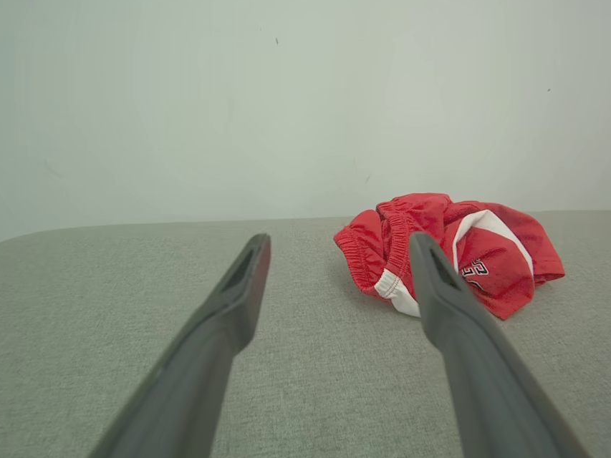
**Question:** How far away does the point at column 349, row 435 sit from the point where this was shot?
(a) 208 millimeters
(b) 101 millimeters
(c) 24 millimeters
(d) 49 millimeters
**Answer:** (a)

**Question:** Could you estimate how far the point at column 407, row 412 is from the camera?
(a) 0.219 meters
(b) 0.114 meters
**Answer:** (a)

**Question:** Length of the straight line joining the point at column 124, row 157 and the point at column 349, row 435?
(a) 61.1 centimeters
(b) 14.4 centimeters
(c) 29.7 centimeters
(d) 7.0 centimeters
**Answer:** (a)

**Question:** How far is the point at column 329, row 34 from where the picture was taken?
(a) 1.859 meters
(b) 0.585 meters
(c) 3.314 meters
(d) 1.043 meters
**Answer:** (b)

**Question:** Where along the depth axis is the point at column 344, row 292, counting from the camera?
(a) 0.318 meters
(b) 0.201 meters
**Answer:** (a)

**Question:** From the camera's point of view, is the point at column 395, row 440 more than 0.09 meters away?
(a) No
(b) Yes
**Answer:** (b)

